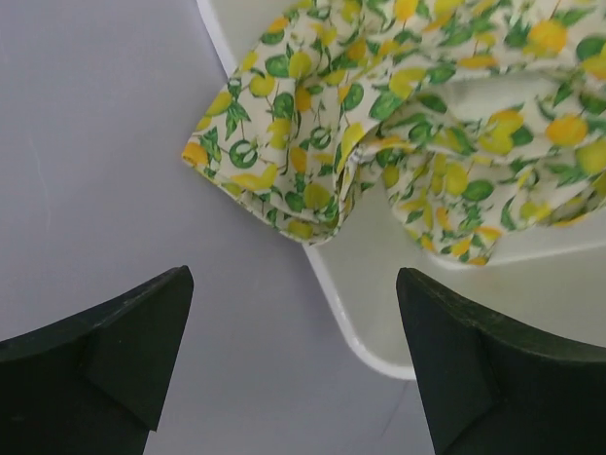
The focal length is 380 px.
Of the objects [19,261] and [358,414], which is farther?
[358,414]

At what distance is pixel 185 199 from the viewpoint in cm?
25.4

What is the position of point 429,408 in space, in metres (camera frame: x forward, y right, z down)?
(0.111, 0.038, 0.054)

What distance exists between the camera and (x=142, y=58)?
0.248 m

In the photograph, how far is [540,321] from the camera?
0.322 meters

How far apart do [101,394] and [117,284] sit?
0.142m

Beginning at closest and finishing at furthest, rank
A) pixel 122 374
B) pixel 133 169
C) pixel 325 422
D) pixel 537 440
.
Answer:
pixel 537 440, pixel 122 374, pixel 133 169, pixel 325 422

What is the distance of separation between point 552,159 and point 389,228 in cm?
13.6

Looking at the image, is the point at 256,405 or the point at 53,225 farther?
the point at 256,405

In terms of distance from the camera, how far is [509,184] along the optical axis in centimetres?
26.6

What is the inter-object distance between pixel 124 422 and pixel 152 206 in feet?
0.531

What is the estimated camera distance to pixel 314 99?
11.13 inches

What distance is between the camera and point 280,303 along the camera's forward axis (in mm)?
299

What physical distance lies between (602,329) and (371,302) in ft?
0.636

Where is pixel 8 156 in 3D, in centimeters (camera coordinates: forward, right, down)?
(18.8, -14.5, -3.5)

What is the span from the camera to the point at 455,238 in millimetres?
307

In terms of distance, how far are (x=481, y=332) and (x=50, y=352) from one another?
0.085 meters

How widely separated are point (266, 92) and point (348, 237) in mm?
128

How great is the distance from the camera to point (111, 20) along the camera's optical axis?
0.237 m

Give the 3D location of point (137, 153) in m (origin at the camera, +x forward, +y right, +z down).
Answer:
(0.236, -0.102, -0.046)

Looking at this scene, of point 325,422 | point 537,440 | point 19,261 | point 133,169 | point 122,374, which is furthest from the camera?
point 325,422

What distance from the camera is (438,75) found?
0.679ft

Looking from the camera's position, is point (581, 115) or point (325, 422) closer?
point (581, 115)
